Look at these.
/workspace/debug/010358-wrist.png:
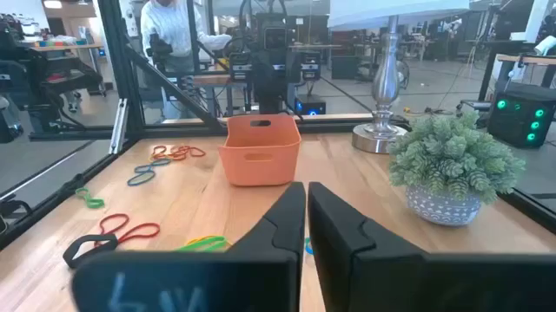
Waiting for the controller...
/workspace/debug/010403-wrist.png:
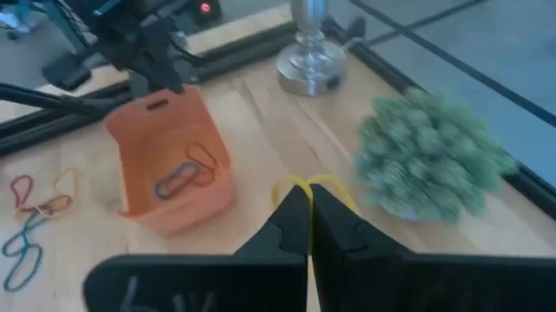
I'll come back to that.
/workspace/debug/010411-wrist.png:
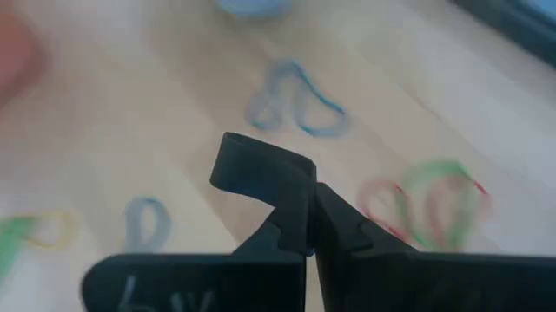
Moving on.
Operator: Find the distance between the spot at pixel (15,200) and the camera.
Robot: 0.25 metres
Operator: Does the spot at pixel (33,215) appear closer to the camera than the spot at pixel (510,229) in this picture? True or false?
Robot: false
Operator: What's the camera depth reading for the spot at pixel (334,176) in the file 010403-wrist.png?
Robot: 0.40 metres
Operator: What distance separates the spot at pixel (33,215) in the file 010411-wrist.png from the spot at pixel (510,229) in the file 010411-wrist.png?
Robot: 0.38 metres
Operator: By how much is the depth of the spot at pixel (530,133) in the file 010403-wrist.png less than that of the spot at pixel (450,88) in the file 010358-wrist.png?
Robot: 2.74 metres
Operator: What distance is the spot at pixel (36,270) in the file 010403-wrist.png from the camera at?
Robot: 0.36 metres
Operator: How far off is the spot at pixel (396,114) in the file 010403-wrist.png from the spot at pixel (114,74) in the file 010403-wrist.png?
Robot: 0.59 metres
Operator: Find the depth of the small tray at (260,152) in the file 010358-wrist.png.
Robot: 0.45 metres
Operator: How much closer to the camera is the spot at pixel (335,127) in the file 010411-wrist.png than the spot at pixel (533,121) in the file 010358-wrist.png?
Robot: 2.85 metres
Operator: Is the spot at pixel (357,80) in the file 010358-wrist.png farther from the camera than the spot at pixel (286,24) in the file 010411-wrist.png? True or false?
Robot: true
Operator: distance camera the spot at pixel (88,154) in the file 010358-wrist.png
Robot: 0.67 metres
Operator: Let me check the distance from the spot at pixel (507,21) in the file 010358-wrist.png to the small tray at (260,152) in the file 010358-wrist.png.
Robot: 4.57 metres
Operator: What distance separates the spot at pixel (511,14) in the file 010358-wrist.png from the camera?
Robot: 3.49 metres
